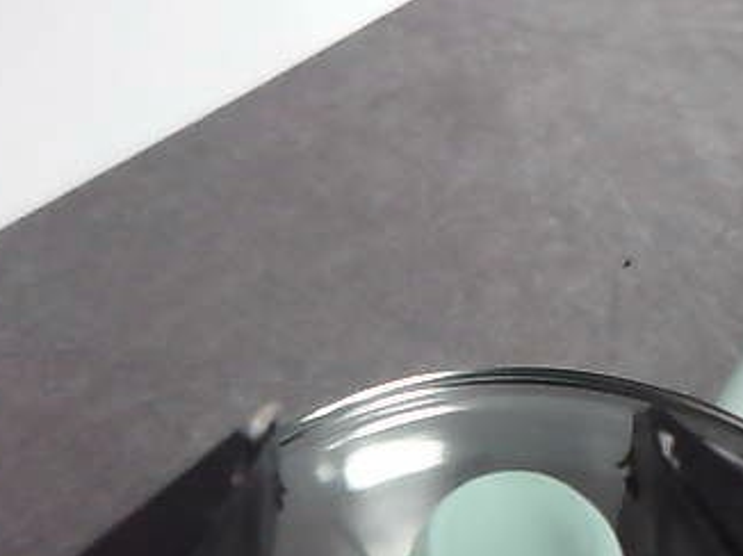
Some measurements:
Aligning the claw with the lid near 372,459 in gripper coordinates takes 0.020 m to the left and 0.065 m down.
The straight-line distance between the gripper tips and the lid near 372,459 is 0.114 m.
